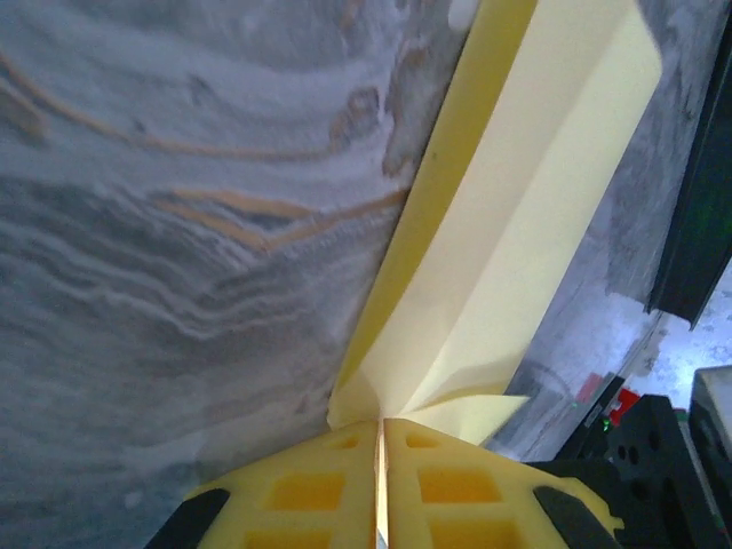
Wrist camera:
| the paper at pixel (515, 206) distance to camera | 10.0 cm. |
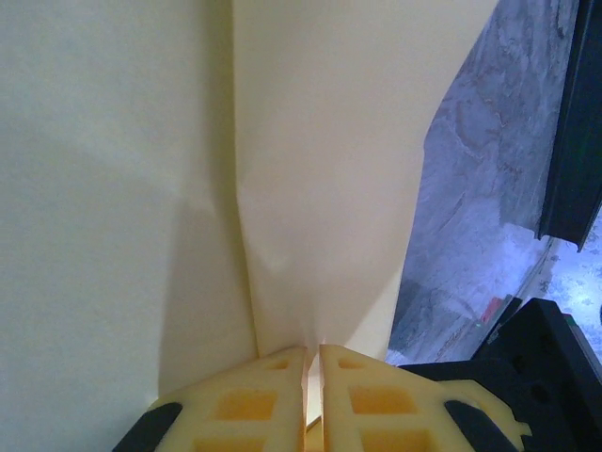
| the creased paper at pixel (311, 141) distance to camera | 7.1 cm. |
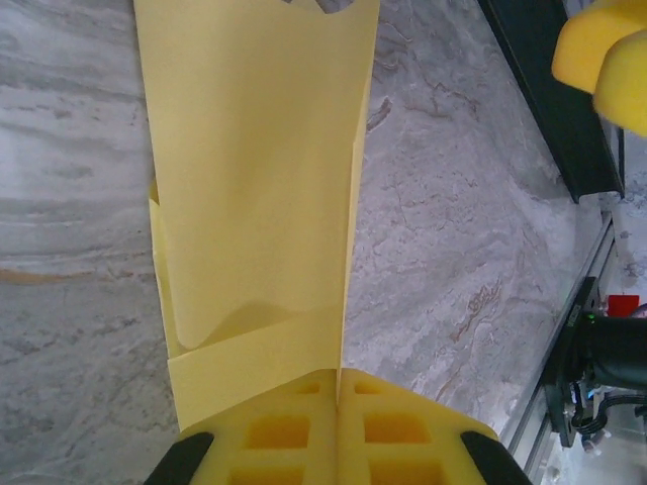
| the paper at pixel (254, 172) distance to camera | 11.7 cm. |
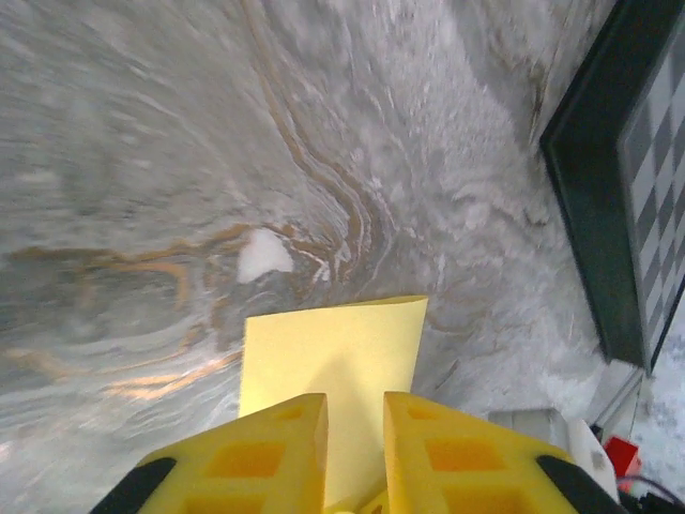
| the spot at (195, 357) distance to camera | 13.3 cm. |
